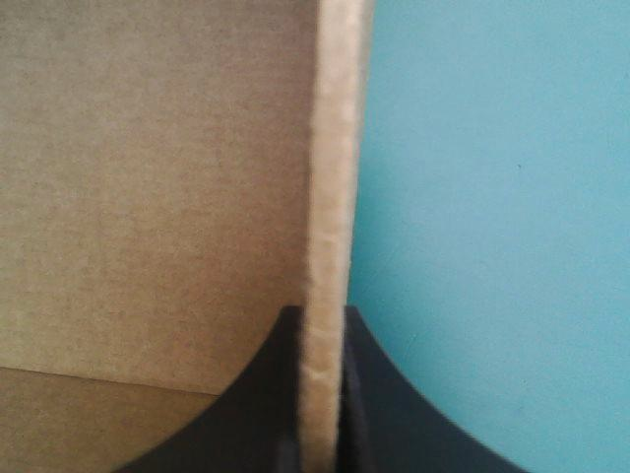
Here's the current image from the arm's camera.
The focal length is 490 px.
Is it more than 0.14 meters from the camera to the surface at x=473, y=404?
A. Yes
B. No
A
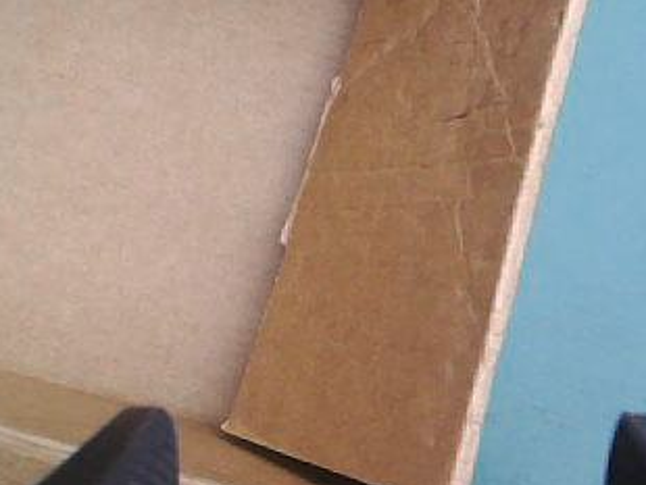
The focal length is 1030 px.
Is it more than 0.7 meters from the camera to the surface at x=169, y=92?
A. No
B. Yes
A
